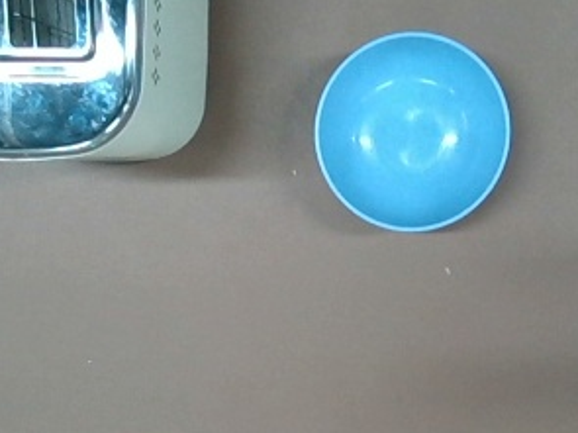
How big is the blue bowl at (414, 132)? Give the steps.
Physical span ≈ 13.8 cm
Opposite edges: (413, 32), (413, 230)
Span in pixels = 230 - 32 = 198 px
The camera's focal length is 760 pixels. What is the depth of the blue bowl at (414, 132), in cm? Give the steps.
Depth = focal length · physical span / span in pixels = 760 · 13.8 / 198 = 53.0 cm
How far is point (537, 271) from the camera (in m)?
0.590
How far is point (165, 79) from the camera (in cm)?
44.7
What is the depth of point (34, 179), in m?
0.583
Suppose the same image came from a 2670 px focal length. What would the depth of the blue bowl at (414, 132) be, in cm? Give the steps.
Depth = focal length · physical span / span in pixels = 2670 · 13.8 / 198 = 186.1 cm
